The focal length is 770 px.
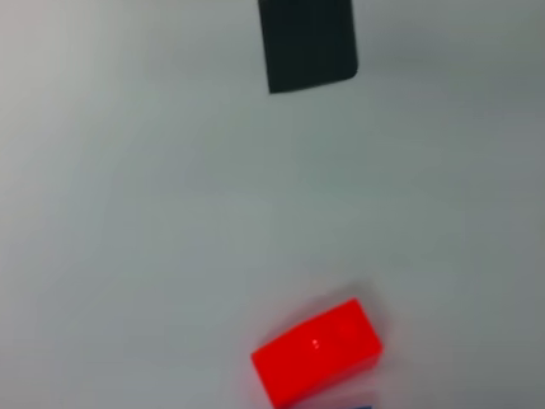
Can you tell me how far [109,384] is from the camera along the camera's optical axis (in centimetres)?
20.5

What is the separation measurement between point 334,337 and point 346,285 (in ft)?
0.076

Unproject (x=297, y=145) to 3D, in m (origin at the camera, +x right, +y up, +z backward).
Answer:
(0.008, 0.018, -0.230)

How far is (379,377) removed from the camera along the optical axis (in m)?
0.203

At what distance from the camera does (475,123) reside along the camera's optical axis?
0.758 feet

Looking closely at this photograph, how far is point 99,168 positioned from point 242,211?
0.045 meters

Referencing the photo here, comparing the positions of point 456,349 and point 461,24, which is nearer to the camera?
point 456,349

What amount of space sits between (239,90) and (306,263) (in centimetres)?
6.0

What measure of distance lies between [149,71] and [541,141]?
0.121 m

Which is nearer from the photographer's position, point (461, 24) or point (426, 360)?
point (426, 360)

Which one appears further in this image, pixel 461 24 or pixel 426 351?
pixel 461 24

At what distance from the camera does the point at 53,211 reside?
0.225 meters

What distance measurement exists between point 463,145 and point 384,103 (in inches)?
1.06

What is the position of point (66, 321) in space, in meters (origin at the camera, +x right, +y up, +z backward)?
(-0.056, -0.032, -0.212)

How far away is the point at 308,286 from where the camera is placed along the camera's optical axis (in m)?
0.213

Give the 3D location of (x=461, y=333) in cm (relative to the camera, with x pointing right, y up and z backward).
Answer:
(5.1, -3.5, -20.7)

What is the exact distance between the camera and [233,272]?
0.708 ft

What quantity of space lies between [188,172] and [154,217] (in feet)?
0.056

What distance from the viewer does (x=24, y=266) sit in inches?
8.61

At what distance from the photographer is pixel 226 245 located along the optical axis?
0.718ft

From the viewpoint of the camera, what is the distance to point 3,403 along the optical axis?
0.204 m
